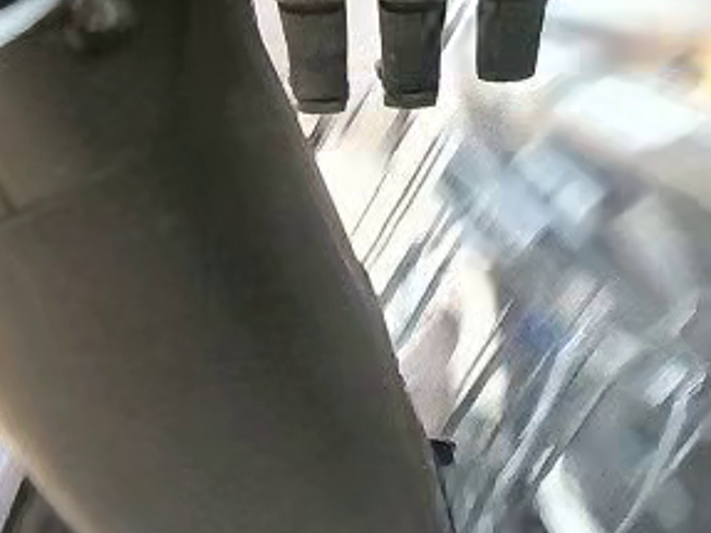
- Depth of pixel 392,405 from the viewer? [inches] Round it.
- 3 in
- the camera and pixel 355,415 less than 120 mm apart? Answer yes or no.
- yes
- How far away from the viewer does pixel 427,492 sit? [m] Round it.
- 0.09 m
